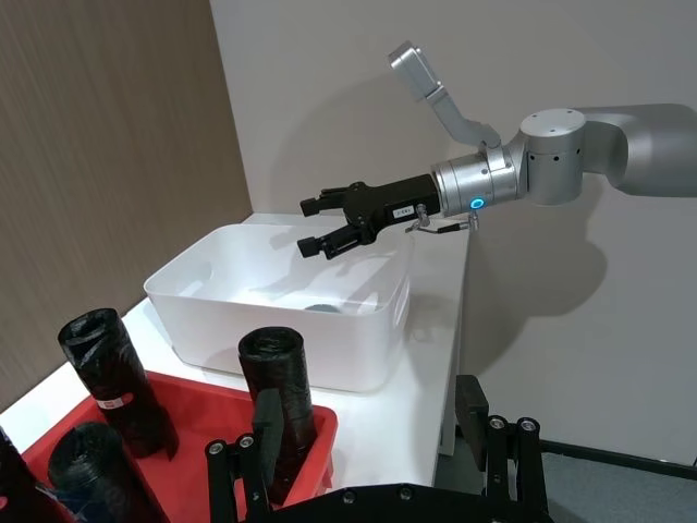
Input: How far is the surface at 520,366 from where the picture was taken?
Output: 102.2 cm
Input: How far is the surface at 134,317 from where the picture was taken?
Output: 65.7 cm
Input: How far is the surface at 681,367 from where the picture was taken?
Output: 90.7 cm
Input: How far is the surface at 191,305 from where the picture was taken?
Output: 47.4 cm
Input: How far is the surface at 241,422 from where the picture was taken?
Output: 40.6 cm
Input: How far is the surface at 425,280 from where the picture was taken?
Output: 70.1 cm
